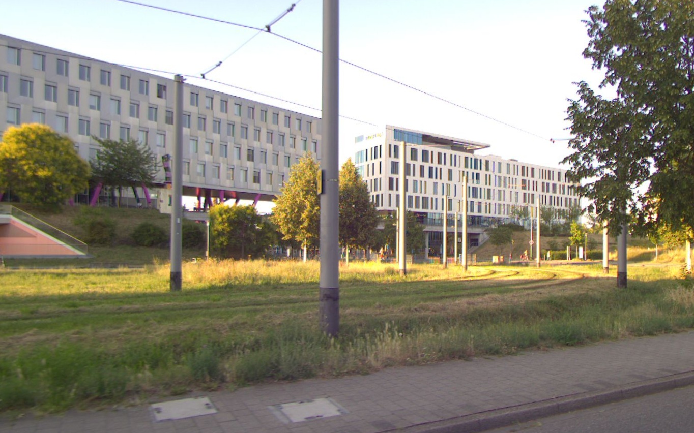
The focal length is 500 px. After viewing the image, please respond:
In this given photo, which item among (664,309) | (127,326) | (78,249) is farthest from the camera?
(78,249)

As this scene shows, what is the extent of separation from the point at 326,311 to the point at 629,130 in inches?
302

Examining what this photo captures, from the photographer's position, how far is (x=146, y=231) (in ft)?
180

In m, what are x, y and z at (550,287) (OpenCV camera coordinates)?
(5.94, 1.98, 14.08)

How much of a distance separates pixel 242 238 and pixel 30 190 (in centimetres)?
2265

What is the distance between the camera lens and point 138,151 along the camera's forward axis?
6549 cm

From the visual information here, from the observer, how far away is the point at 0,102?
6801 centimetres

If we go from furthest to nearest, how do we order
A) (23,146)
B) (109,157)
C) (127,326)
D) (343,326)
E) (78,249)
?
(109,157)
(23,146)
(78,249)
(343,326)
(127,326)

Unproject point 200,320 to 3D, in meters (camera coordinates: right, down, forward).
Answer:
(-2.29, 1.58, 8.00)

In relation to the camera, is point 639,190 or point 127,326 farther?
point 639,190

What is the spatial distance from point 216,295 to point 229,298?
2.00ft

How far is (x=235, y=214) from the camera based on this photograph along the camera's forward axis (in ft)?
184

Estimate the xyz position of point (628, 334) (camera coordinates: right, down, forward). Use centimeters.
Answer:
(462, 186, 782)

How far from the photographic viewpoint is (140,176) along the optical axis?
220 feet

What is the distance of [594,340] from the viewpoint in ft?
24.0

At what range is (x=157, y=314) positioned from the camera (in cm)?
852

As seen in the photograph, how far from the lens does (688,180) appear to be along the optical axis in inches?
502

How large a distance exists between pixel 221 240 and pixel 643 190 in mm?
48878

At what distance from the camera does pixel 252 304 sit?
989 cm

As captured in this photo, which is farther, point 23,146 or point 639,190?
point 23,146

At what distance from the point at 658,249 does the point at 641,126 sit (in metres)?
63.7

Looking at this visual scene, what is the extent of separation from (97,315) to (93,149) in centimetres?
7487
